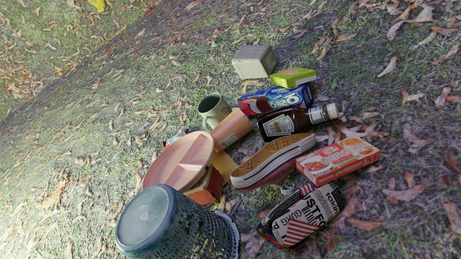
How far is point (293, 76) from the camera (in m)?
0.912
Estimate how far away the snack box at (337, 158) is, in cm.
67.2
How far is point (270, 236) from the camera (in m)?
0.639
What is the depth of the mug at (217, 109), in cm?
97.7
